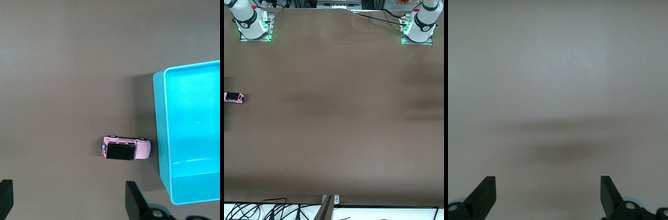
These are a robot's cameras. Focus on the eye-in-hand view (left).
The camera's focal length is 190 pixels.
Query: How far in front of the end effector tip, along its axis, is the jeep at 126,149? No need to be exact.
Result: About 32cm
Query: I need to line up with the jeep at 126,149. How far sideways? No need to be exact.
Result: Right 12cm
